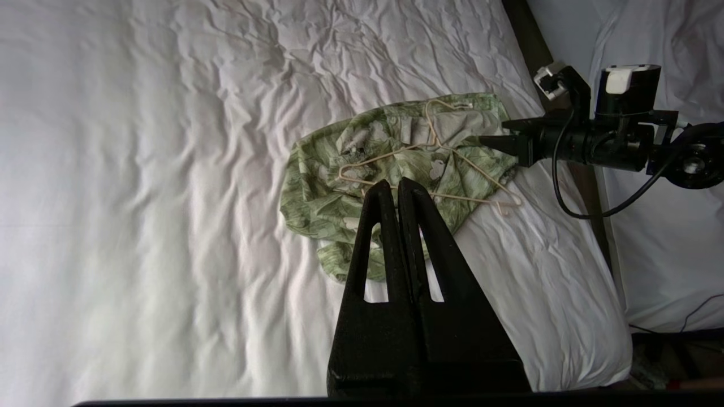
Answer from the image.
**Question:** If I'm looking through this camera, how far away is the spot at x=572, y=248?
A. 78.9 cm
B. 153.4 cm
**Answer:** A. 78.9 cm

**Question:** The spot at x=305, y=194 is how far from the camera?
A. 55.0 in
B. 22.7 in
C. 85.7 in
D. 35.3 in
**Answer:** B. 22.7 in

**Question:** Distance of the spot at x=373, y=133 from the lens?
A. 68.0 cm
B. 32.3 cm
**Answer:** A. 68.0 cm

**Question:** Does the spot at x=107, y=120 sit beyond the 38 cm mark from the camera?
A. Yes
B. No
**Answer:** A. Yes

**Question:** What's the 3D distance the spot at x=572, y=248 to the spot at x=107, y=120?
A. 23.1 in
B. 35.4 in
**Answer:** B. 35.4 in

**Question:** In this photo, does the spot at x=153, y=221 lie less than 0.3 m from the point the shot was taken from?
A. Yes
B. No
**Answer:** B. No

